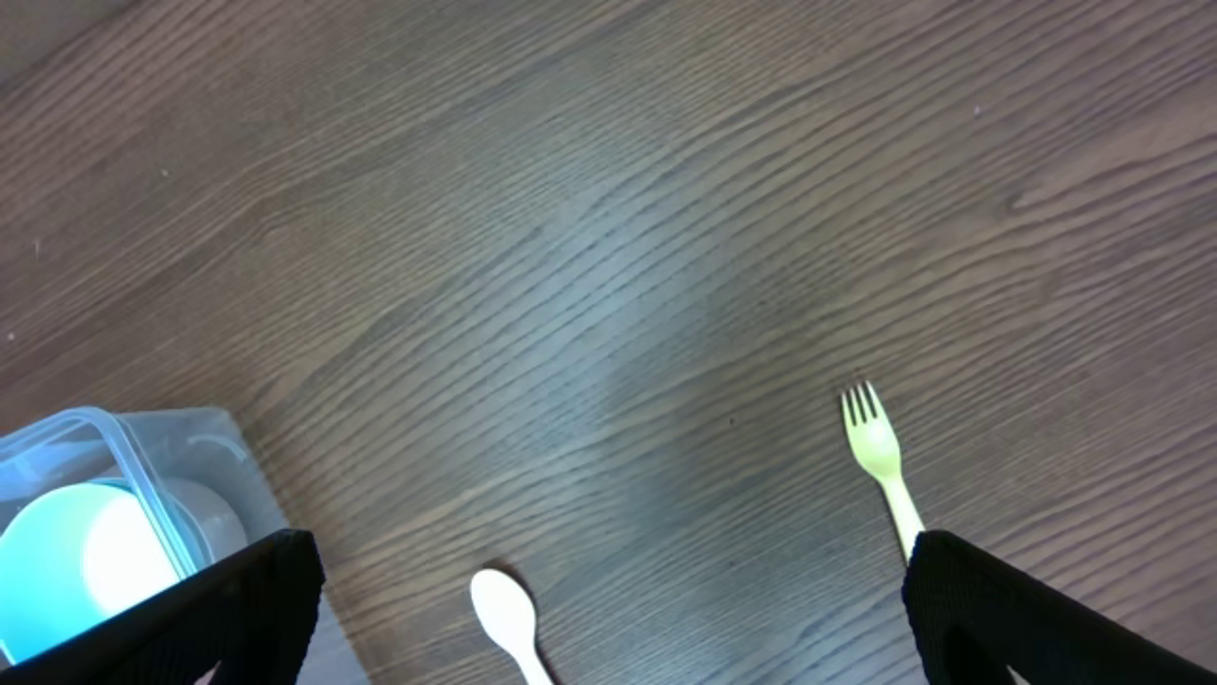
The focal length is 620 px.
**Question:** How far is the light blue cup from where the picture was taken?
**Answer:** 36.5 centimetres from the camera.

